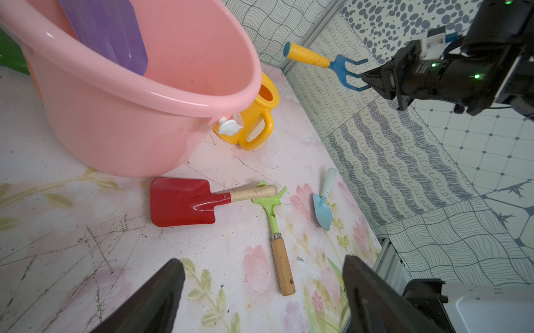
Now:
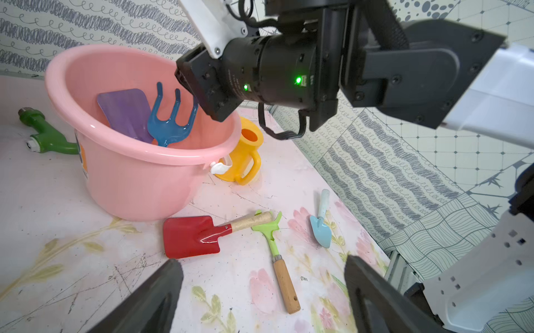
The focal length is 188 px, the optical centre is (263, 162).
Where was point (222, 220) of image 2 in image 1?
[220, 187]
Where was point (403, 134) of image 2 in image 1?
[430, 122]
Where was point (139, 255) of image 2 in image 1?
[119, 216]
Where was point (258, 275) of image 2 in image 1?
[254, 251]
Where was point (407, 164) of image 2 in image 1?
[425, 156]
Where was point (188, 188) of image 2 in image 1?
[185, 146]
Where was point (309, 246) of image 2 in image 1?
[308, 225]
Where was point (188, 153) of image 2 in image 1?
[190, 97]
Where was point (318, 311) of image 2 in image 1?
[310, 293]
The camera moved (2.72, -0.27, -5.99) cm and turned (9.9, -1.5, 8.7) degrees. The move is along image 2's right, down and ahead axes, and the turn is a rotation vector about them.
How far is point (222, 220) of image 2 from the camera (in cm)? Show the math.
Same point in image 1: (220, 187)
Lens distortion: small
Corrected for the turn = (220, 187) rotated by (-9.9, 1.5, -8.7) degrees = (230, 227)
Parallax in x = 230 − 222 = 8 px, too small to triangulate
Depth by eye ≈ 38.1 cm
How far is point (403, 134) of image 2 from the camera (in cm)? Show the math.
Same point in image 1: (430, 122)
Lens distortion: small
Corrected for the turn = (430, 122) rotated by (-9.9, 1.5, -8.7) degrees = (428, 130)
Parallax in x = 428 − 403 = 25 px
Pixels from centre = 428 − 263 = 165 px
Depth = (focal length × move right − pixels from centre × move ahead) ÷ parallax = (188 × 2.72 − 165 × (-5.99)) ÷ 25 = (511.36 − (-988.35)) ÷ 25 = 1499.71 ÷ 25 = 60.0 cm
